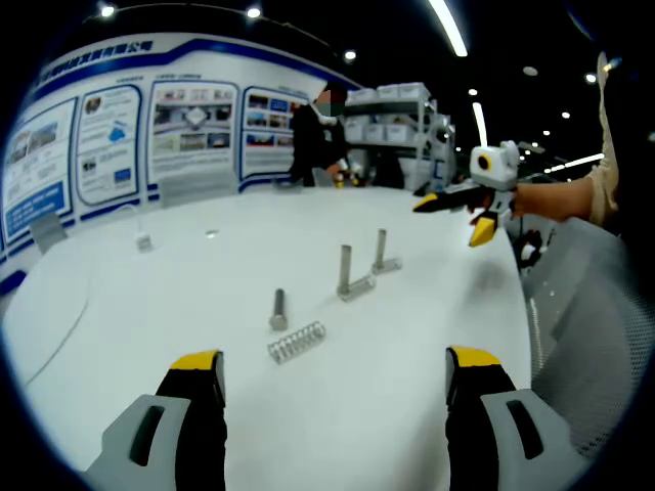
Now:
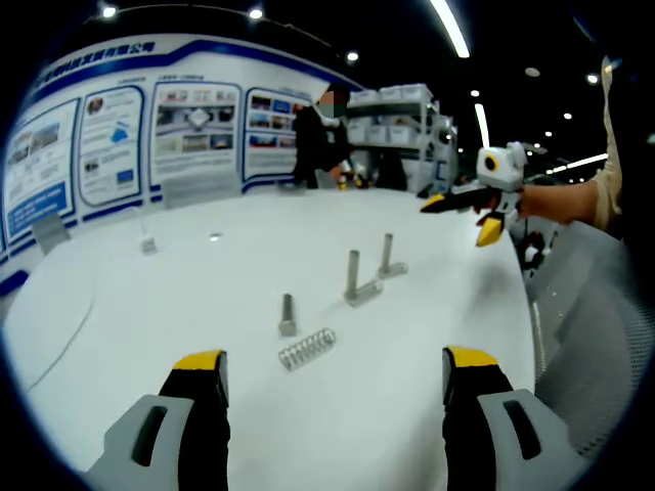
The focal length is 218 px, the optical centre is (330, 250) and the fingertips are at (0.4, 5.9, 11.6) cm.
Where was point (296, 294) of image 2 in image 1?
[288, 289]
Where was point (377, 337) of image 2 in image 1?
[369, 331]
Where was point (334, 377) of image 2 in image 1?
[324, 371]
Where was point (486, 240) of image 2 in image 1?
[479, 240]
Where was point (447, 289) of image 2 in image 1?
[442, 286]
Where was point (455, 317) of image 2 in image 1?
[450, 314]
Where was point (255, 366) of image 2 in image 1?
[246, 360]
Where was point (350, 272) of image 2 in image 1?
[342, 267]
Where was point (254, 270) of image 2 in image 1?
[248, 266]
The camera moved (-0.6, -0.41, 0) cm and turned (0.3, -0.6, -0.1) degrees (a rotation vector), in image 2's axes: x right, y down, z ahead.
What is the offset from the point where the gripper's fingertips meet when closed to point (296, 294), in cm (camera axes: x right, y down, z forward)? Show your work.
Same point in image 1: (288, 289)
Lens distortion: small
With the camera's turn undone = (288, 289) rotated by (-0.3, 0.6, 0.1) degrees = (290, 290)
Shift in x = 290 - 296 = -6 px, too small to triangulate
Estimated depth ≈ 25.5 cm
Right of the camera ≈ -4.1 cm
Down from the camera ≈ 5.3 cm
From the fingertips = (right, down, depth) - fingertips = (-4.1, 5.3, 25.5) - (0.4, 5.9, 11.6) = (-4.5, -0.6, 13.9) cm
Between the fingers? no
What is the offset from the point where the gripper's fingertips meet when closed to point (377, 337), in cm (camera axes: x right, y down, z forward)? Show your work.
Same point in image 1: (369, 331)
Lens distortion: small
With the camera's turn undone = (369, 331) rotated by (-0.3, 0.6, 0.1) degrees = (371, 333)
Shift in x = 371 - 377 = -6 px, too small to triangulate
Estimated depth ≈ 19.2 cm
Right of the camera ≈ 4.4 cm
Down from the camera ≈ 8.3 cm
From the fingertips = (right, down, depth) - fingertips = (4.4, 8.3, 19.2) - (0.4, 5.9, 11.6) = (4.0, 2.4, 7.6) cm
Between the fingers? no
